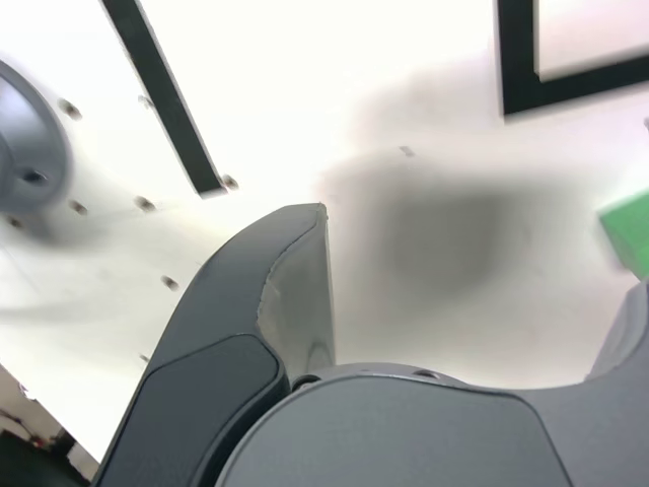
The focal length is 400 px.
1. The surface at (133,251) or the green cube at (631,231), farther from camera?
The surface at (133,251)
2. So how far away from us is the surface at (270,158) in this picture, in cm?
24.1 cm
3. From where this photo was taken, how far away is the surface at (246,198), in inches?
10.1 in
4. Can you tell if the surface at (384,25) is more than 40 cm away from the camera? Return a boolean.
False
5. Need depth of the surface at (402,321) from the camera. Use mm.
298 mm
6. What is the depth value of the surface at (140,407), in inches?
2.6 in
